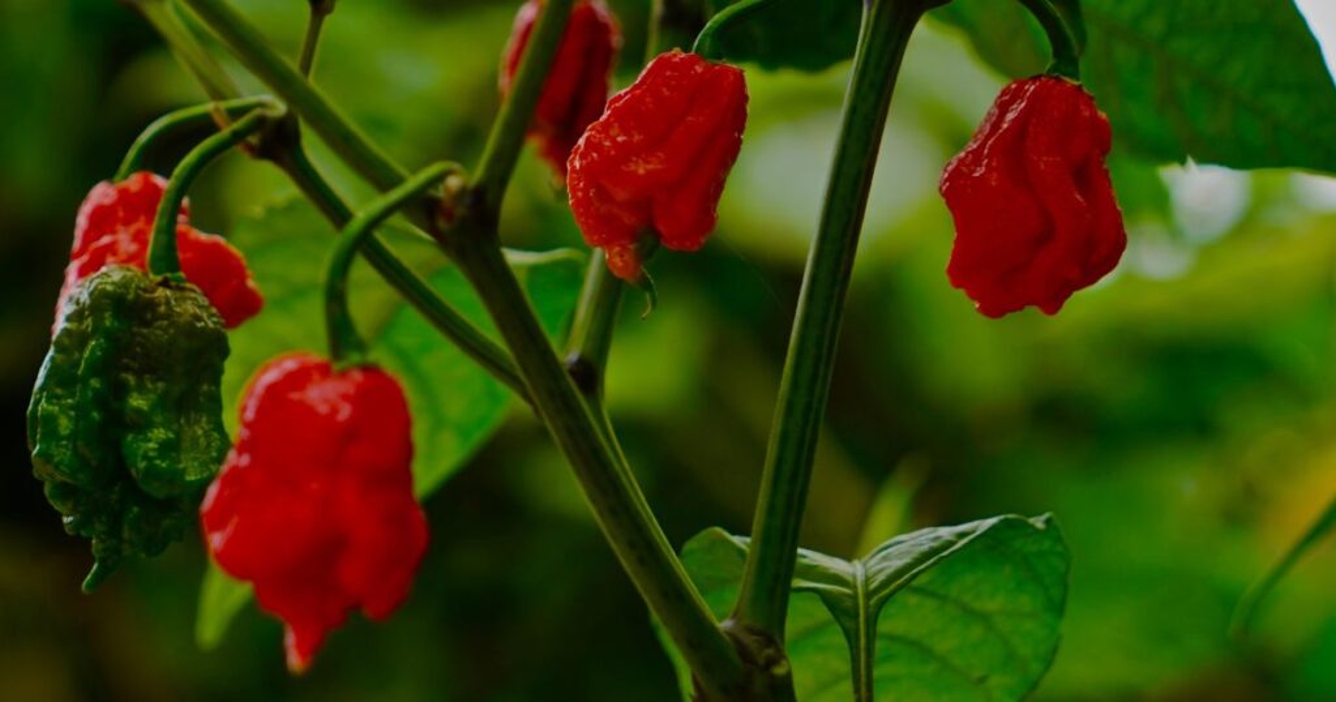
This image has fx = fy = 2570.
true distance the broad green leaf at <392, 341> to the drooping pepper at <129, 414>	14 cm
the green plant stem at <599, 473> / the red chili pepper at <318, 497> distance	8 cm
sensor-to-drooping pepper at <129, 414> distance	41 cm
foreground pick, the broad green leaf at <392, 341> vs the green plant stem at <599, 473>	the green plant stem
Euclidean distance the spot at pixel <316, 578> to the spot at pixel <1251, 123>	19 cm
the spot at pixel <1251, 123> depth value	46 cm
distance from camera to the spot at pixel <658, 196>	41 cm
